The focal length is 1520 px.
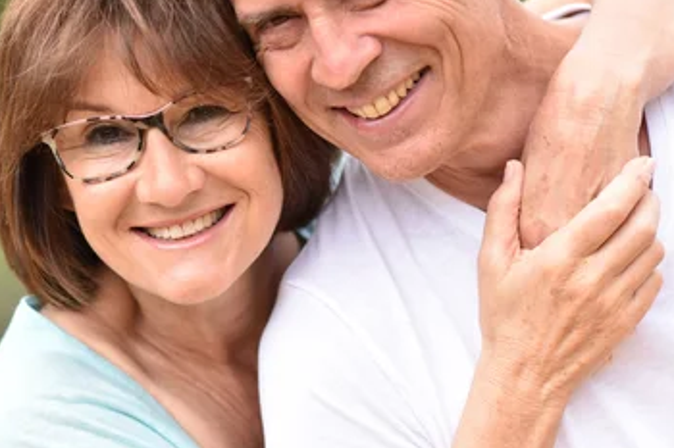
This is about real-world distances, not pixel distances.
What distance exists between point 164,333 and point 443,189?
635mm

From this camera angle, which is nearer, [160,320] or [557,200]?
[557,200]

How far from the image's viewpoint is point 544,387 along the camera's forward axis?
2.43 metres

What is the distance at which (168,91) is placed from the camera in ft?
8.25

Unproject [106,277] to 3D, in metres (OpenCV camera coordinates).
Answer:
(-0.44, 0.10, 2.92)

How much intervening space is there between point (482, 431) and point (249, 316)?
29.1 inches

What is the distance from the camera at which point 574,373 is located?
8.02 ft

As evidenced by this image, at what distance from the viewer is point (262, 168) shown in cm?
266

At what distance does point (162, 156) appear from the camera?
2.55 meters

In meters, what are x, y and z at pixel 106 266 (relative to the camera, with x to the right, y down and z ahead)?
(-0.44, 0.08, 2.92)

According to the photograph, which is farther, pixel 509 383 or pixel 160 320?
pixel 160 320

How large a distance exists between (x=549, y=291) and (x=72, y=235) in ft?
3.11

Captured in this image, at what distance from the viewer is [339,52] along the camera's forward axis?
2.40m

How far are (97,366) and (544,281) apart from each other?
850 millimetres

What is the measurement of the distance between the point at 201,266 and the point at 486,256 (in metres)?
0.52

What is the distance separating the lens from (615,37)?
2.65 meters

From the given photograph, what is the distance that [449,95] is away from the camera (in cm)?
253

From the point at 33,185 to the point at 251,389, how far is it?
1.94 feet

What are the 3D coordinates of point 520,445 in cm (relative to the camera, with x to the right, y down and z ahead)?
(29, 35, 241)

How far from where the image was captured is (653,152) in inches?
103
